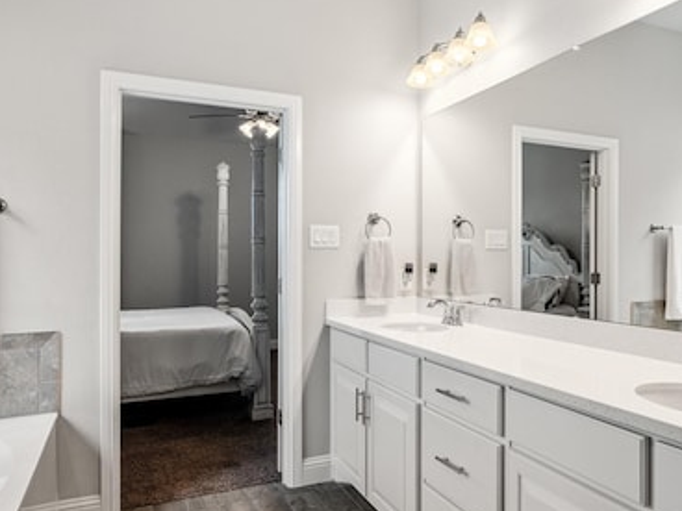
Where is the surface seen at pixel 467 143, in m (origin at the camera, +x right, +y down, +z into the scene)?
(0.64, -0.55, 2.68)

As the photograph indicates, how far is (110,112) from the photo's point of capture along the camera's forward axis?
251cm

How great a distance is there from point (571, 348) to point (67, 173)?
2160 mm

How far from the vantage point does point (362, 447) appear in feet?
7.97

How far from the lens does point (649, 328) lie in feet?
5.45

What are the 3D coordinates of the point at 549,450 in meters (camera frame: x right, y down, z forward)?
(0.53, 0.49, 1.33)

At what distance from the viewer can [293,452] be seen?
2.77 m

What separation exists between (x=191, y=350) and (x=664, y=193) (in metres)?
3.23

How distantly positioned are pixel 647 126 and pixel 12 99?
2.42 m

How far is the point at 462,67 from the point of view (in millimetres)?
2681

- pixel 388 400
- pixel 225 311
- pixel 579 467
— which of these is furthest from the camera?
pixel 225 311

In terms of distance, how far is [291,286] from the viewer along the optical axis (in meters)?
2.79

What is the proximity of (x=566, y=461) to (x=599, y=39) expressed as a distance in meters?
1.45

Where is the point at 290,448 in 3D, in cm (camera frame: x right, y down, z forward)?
(-24, 97, 277)

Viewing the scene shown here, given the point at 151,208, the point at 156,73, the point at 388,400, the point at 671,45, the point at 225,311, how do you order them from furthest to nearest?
the point at 151,208, the point at 225,311, the point at 156,73, the point at 388,400, the point at 671,45

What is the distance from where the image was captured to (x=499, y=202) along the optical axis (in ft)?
8.15

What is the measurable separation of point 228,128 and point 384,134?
352cm

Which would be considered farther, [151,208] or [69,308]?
[151,208]

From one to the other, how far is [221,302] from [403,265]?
3005 millimetres

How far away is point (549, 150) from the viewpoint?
215 centimetres

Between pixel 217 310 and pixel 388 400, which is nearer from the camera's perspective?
pixel 388 400

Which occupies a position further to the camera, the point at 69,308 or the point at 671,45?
the point at 69,308

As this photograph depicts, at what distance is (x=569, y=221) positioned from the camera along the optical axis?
2.04 m
